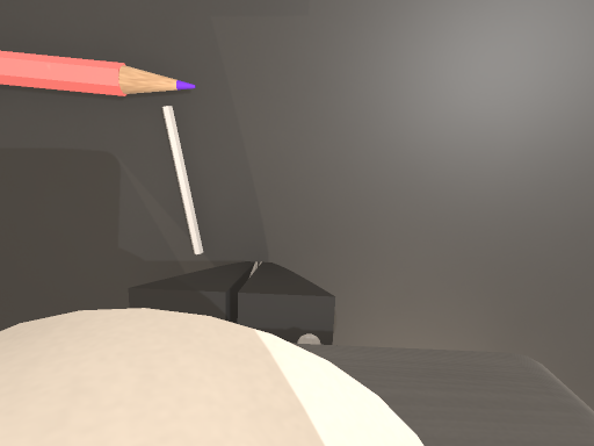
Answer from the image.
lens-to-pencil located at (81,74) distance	108 millimetres.
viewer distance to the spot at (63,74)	108 millimetres.
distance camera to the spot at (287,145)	122 millimetres.
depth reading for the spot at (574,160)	124 millimetres.
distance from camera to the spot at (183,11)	112 millimetres.
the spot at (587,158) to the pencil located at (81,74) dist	167 millimetres.
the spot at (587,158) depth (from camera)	124 millimetres.
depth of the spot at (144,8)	112 millimetres.
